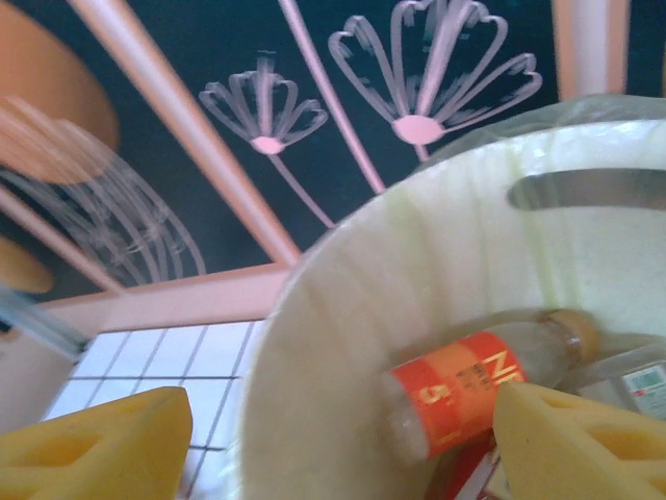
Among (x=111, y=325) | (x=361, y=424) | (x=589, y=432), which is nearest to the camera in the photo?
(x=589, y=432)

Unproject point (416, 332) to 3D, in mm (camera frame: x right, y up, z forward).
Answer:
(59, -55, 288)

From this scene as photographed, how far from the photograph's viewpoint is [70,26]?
1.173 ft

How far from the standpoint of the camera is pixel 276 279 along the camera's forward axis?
1.923 ft

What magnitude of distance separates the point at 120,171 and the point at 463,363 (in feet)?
1.42

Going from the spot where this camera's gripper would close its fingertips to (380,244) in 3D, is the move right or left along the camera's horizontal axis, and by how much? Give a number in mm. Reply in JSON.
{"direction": "right", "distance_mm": 27}

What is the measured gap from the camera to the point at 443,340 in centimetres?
30.3

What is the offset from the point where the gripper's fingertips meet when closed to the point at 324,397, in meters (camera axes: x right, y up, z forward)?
(-0.007, -0.047, 0.140)

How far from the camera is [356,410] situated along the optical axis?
0.26 meters

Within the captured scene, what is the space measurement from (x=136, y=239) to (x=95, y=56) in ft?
0.86

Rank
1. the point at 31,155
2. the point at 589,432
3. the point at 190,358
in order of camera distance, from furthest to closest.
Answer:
the point at 190,358 → the point at 31,155 → the point at 589,432

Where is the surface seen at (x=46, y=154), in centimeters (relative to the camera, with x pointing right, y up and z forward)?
(-34.0, 11.8, 48.3)

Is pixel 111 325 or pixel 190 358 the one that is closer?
pixel 190 358

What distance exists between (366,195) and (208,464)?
0.40m

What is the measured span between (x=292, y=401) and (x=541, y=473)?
153 mm

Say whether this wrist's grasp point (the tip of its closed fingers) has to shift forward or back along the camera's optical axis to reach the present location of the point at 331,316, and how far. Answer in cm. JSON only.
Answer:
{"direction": "forward", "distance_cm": 14.7}

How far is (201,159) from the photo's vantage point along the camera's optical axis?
0.45 meters

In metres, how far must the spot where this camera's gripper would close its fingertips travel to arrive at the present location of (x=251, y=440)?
0.10

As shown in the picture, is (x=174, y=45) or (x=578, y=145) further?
(x=174, y=45)

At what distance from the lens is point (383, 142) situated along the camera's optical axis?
38.8 cm

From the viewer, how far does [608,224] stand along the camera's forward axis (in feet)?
0.78

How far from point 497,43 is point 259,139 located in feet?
0.75

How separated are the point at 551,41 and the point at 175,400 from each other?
0.34m

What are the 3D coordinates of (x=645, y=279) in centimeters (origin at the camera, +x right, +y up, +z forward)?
(18.9, -1.5, 24.6)

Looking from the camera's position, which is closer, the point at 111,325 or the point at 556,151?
the point at 556,151

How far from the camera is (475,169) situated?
0.24m

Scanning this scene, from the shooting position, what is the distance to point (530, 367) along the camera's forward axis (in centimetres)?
26.0
